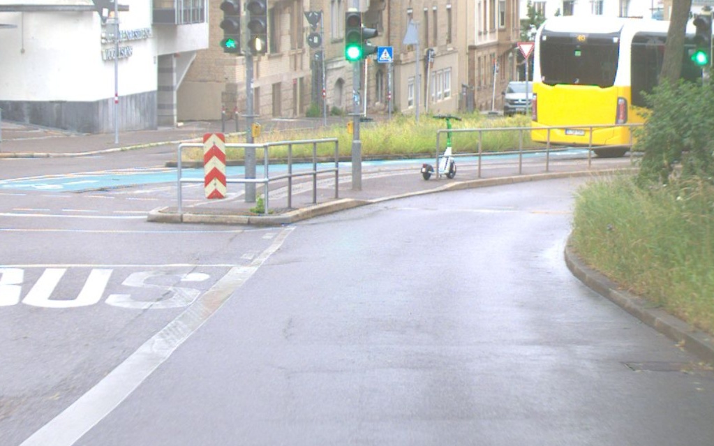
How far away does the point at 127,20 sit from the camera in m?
71.9

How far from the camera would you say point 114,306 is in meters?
19.0

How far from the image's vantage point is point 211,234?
27.9 metres

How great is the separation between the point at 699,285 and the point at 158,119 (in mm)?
59038

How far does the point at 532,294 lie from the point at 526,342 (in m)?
4.07

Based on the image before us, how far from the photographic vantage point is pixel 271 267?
23.1m

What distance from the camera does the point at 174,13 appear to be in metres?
76.6

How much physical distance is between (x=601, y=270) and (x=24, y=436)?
11.5 meters

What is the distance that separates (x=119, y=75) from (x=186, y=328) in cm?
5499

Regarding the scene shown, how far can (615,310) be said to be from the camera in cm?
1903

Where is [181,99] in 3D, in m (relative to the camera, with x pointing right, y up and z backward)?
(-5.84, 4.10, -79.75)

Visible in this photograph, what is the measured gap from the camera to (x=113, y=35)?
71060 millimetres

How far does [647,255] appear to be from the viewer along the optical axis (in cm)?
2032

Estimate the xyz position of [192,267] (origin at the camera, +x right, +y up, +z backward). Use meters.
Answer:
(-1.58, -0.42, -23.08)

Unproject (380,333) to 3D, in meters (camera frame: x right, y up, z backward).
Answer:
(0.17, -0.77, -16.80)

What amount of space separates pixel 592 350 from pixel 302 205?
17.1m

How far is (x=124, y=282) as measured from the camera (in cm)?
2110
